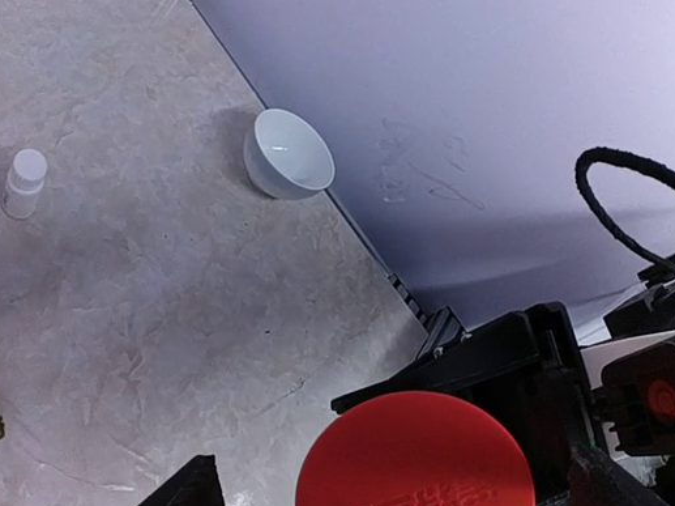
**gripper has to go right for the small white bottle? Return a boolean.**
false

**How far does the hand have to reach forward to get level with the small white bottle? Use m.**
about 0.202 m

